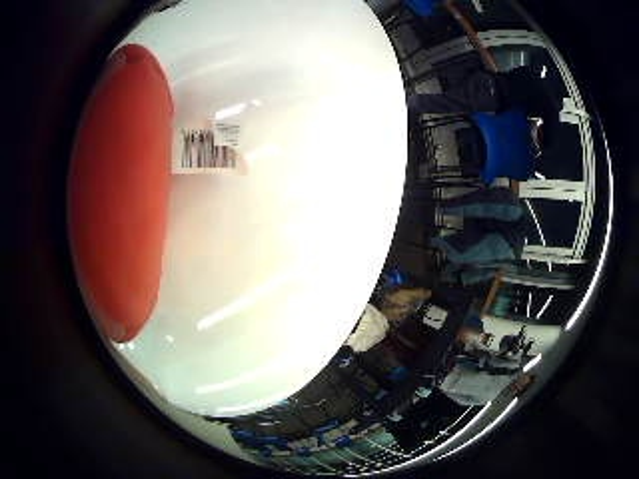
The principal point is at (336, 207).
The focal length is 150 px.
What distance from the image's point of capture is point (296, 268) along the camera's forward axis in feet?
0.320

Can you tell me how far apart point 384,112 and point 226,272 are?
0.193m

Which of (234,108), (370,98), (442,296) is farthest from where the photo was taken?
(442,296)

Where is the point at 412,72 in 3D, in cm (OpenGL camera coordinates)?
(102.1, 179.4, -151.3)

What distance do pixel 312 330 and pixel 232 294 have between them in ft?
0.251

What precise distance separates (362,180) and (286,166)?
64 millimetres

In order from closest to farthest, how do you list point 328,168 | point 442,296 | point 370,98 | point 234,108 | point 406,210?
point 234,108
point 328,168
point 370,98
point 442,296
point 406,210

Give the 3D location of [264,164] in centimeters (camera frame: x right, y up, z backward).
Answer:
(-4.5, 2.3, -8.4)

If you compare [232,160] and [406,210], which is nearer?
[232,160]

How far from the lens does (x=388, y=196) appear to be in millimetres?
146

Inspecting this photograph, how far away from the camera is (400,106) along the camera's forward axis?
0.517 feet

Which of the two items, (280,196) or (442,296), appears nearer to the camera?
(280,196)

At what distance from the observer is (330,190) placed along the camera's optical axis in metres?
0.110

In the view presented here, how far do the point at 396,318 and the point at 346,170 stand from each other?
988mm

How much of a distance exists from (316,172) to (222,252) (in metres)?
0.080

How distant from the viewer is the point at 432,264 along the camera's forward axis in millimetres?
1874

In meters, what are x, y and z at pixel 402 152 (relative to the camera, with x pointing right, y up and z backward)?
(0.072, 0.056, -0.159)

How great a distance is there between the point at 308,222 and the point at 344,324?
0.373 ft

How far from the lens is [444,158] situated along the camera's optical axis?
1.817m

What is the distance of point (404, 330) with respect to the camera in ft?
3.363

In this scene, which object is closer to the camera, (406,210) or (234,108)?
(234,108)

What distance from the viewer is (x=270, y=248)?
0.088m

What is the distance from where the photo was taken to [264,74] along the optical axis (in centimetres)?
7.7
